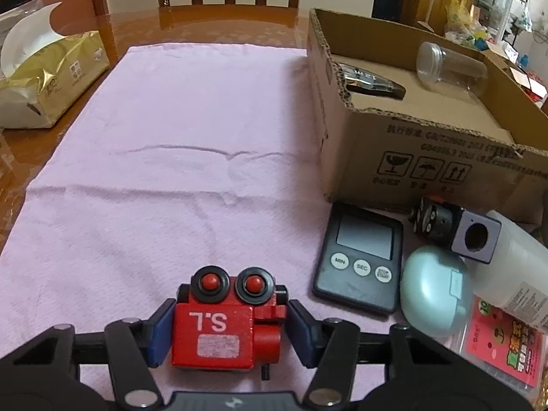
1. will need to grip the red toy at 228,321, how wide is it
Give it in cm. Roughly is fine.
5 centimeters
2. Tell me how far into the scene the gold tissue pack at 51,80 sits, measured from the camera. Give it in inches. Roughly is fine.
10 inches
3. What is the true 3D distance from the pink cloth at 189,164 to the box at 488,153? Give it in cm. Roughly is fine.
21 centimeters
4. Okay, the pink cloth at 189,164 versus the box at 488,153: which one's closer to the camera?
The box
